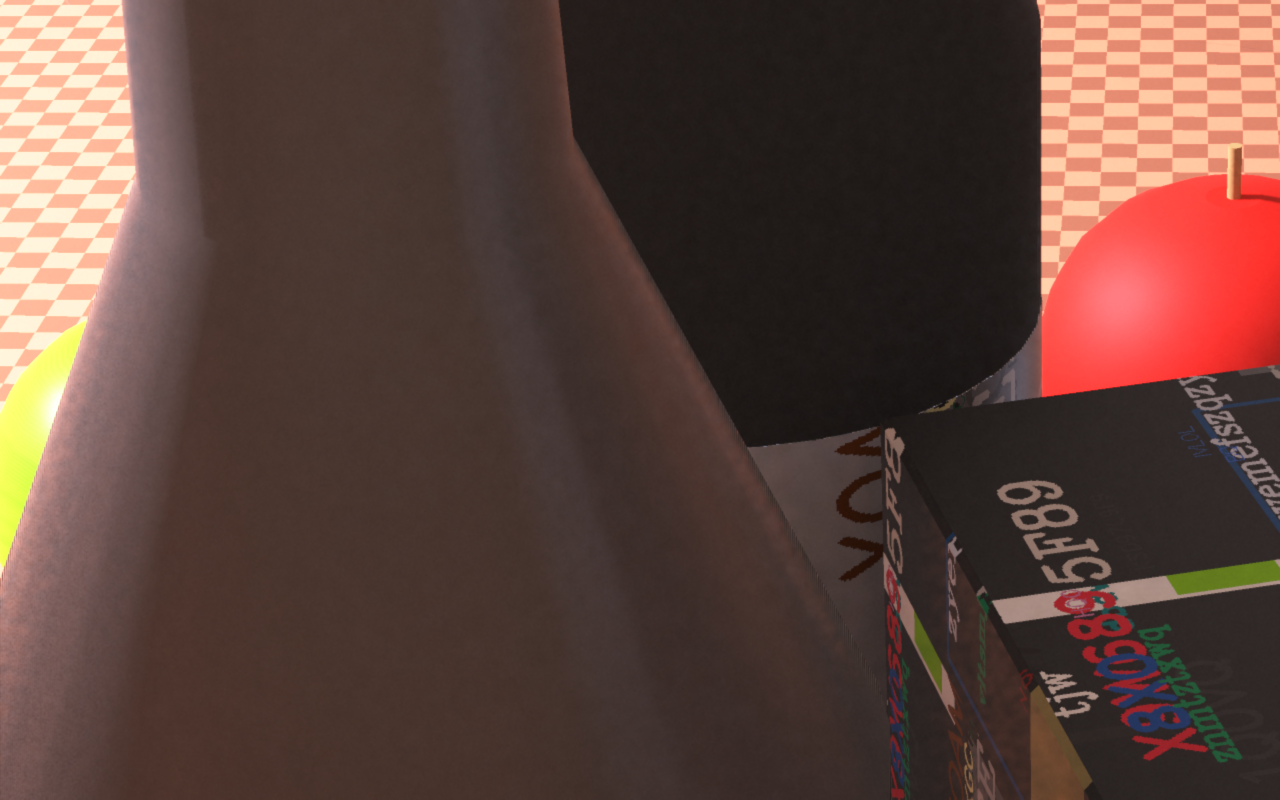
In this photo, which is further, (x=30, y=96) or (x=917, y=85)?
(x=30, y=96)

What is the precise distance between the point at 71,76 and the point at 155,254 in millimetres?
678

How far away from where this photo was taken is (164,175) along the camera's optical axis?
0.842 feet

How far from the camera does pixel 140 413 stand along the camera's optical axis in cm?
26.0

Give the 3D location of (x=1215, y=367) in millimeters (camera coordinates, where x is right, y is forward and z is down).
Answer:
(102, 645, -6)

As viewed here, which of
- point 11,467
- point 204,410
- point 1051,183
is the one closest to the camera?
point 204,410

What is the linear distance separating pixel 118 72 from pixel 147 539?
0.680m

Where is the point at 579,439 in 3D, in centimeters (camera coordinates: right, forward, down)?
(-0.4, 25.9, 0.3)

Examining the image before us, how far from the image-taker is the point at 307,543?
254mm

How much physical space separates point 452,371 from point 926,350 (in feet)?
0.536

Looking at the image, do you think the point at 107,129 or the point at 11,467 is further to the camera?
the point at 107,129

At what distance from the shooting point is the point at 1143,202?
672 millimetres

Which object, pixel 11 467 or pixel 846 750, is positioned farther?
pixel 11 467

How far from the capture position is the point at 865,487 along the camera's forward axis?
0.414m

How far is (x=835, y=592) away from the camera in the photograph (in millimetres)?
419

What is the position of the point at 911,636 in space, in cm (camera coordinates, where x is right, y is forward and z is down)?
(2.9, 39.1, 2.5)

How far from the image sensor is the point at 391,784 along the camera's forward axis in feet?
0.837

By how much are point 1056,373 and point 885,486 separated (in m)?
0.279

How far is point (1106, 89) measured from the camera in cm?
88.2

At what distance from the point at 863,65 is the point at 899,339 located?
0.033 metres

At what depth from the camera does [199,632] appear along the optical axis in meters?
0.257

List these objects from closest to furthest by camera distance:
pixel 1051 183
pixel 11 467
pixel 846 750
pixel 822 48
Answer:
pixel 846 750
pixel 822 48
pixel 11 467
pixel 1051 183

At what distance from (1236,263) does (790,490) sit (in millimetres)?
257
